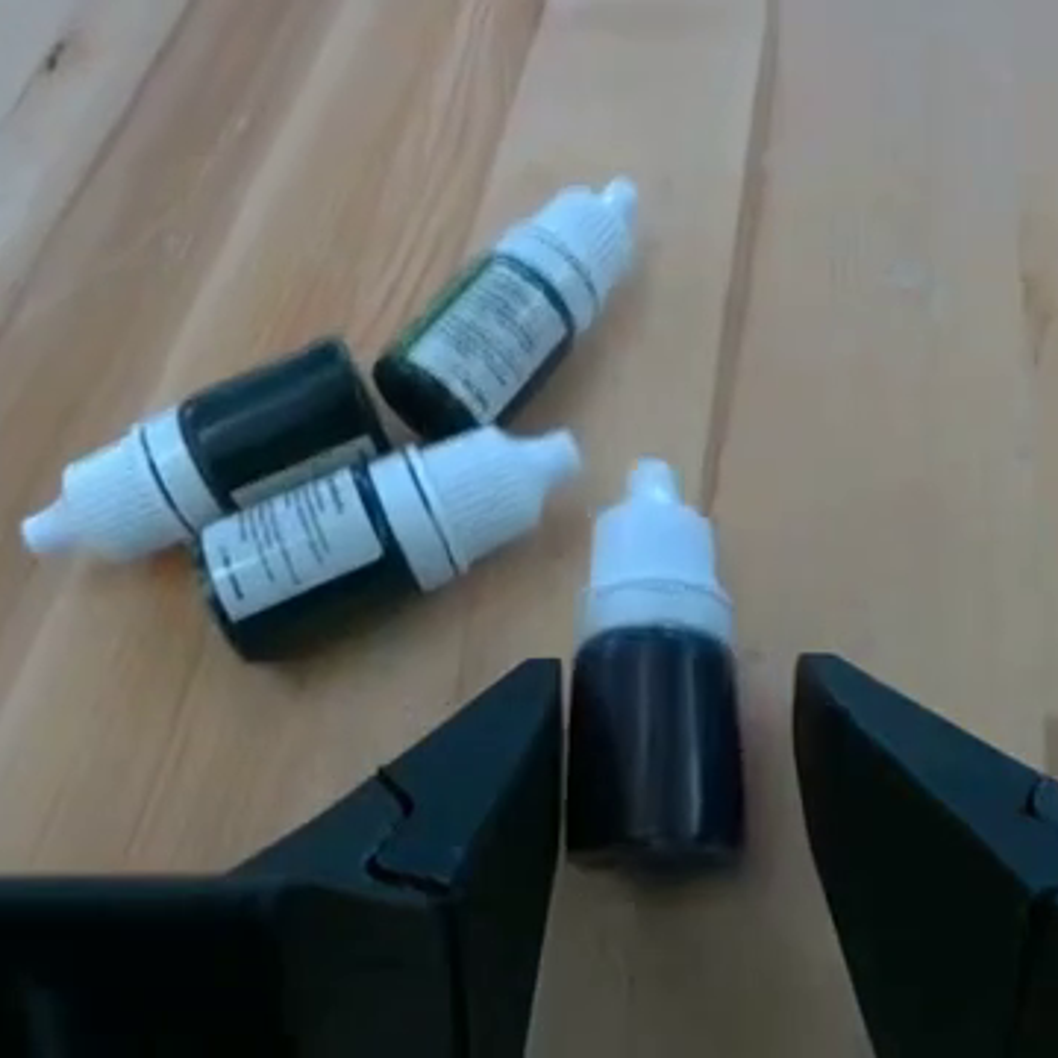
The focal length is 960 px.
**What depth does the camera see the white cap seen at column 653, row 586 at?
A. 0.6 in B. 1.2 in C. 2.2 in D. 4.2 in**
D

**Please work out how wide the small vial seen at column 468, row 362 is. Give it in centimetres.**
1.7 cm

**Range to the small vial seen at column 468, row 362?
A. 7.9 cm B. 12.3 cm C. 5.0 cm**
B

